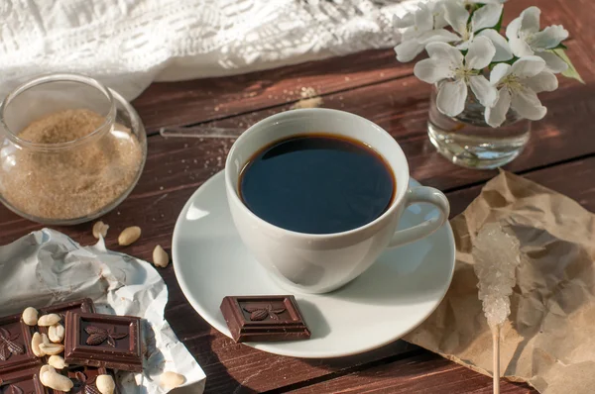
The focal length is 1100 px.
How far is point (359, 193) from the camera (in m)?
0.57
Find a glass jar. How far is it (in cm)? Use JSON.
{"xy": [476, 136], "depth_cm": 65.7}
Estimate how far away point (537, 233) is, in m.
0.62
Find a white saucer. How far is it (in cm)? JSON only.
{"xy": [324, 314], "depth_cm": 56.8}
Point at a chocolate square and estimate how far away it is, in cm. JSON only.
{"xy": [264, 318], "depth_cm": 55.2}
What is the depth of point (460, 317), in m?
0.58
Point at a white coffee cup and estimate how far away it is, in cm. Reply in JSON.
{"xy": [324, 248], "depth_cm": 53.7}
